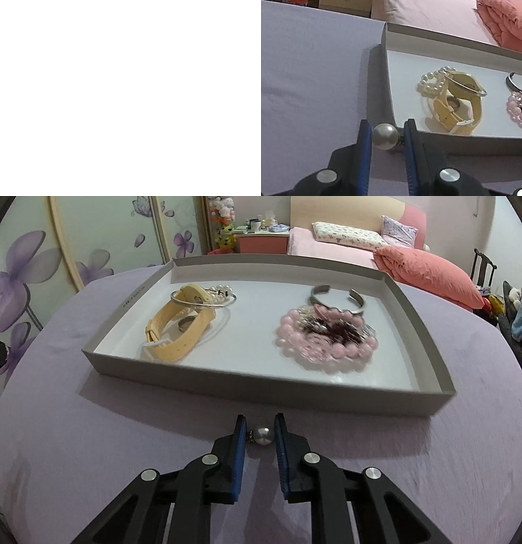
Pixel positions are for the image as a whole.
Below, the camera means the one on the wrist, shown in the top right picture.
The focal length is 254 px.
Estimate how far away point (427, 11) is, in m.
1.386
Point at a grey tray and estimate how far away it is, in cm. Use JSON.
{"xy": [513, 147], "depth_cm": 24.3}
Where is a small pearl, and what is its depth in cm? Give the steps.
Location: (386, 136)
Opposite edges: (386, 123), (386, 150)
Size in pixels = 150 - 123 = 27 px
Actual size ~ 1.4 cm
Depth = focal length * actual size / size in pixels = 254 * 1.4 / 27 = 13.2 cm
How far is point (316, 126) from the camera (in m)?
0.236
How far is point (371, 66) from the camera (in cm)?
33.9
